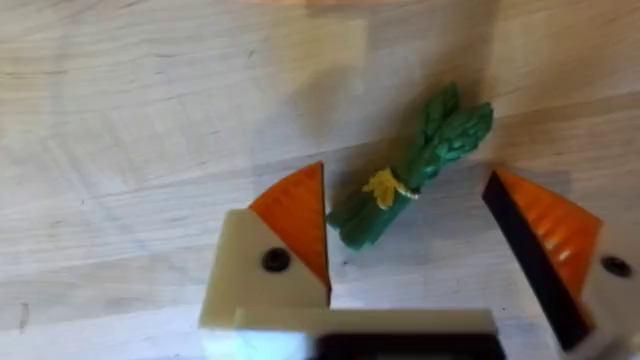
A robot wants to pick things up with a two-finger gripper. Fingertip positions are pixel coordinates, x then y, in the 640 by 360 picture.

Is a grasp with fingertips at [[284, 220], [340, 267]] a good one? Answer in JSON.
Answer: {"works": false, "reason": "misses"}

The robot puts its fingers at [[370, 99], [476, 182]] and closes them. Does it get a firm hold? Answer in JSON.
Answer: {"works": true}

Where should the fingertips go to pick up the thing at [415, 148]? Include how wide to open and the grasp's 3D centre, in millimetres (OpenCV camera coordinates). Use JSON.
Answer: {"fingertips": [[368, 140], [432, 191]], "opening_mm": 44, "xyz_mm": [42, -8, 182]}

